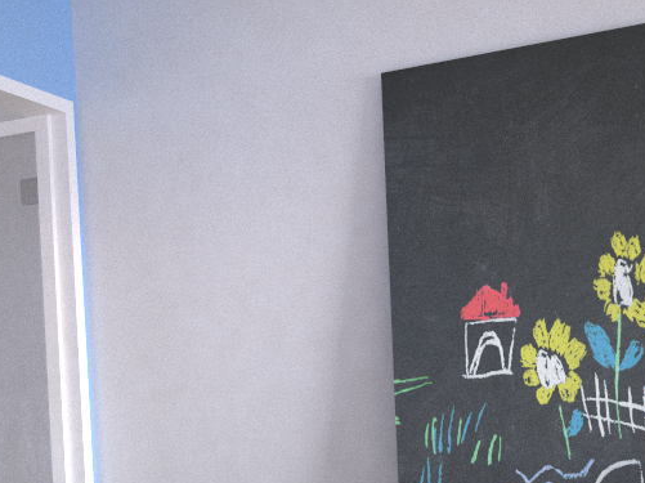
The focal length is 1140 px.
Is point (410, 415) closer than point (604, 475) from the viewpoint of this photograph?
No

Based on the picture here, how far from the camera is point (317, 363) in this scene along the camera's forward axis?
405 cm

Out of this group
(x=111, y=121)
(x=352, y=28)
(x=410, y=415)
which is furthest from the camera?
(x=111, y=121)

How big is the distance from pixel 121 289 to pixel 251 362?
629mm

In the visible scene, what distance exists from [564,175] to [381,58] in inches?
31.6

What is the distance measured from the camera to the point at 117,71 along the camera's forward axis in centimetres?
450

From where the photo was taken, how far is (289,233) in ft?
13.6

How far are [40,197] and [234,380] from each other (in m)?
1.07

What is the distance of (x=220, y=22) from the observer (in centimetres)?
434

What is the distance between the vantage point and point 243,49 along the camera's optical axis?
4294 mm

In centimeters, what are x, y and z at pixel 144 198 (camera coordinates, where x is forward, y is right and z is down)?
(440, -69, -16)

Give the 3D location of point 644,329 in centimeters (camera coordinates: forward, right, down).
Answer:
(353, 98, 27)

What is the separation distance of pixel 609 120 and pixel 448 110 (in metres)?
0.54

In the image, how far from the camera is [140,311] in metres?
4.35

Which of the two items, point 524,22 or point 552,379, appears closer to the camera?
point 552,379

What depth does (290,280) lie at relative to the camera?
413cm

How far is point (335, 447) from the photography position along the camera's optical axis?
4.00 m

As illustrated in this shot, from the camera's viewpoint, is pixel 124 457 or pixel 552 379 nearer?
pixel 552 379

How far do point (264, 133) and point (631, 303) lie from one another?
1.47m

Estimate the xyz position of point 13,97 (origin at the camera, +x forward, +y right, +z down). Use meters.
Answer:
(4.20, -1.14, -0.53)

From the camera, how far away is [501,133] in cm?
383

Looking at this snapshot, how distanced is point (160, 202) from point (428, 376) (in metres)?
1.29

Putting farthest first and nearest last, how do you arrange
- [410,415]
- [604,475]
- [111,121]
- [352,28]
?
[111,121] > [352,28] > [410,415] > [604,475]
